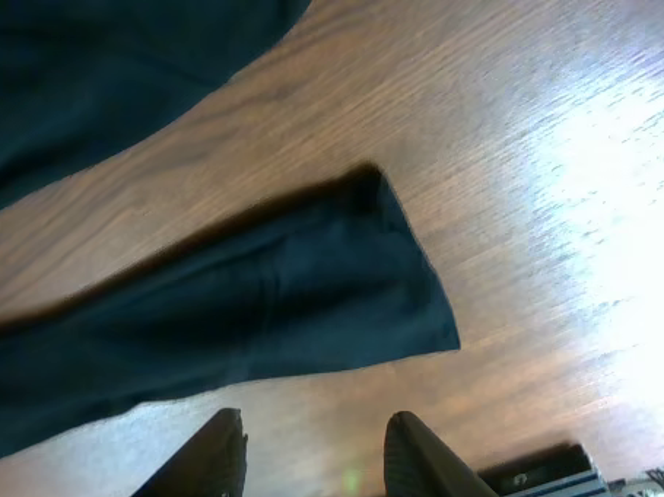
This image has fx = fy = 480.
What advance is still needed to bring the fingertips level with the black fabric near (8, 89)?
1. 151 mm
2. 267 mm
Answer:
1
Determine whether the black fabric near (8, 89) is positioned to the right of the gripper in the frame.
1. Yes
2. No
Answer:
2
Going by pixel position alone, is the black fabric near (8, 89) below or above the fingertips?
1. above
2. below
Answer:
1
